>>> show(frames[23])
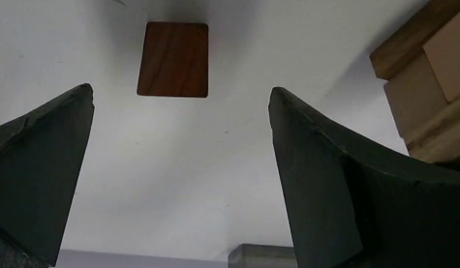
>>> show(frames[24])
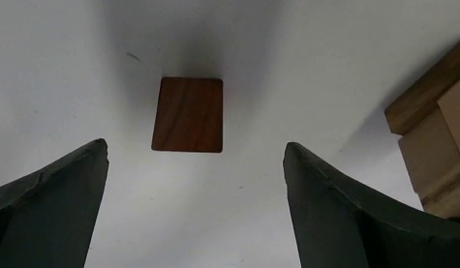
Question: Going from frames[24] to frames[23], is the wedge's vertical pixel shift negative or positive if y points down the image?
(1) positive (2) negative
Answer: 2

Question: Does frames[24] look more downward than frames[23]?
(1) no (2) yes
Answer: 1

